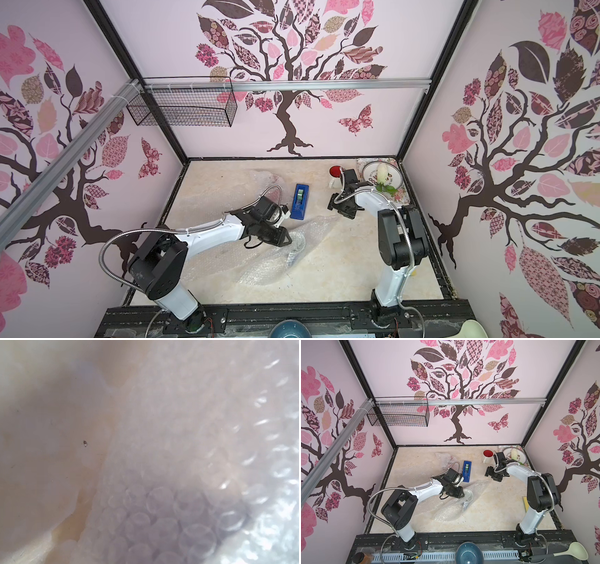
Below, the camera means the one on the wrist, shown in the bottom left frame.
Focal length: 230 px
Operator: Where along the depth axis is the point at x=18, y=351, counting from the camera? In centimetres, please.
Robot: Around 11.1 centimetres
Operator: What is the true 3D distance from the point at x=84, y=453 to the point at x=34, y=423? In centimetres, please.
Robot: Around 2.9 centimetres
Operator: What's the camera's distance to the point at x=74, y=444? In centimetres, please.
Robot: Around 12.6 centimetres
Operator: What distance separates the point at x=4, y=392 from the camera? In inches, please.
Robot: Around 4.3 inches
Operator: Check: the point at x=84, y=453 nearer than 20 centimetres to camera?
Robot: Yep
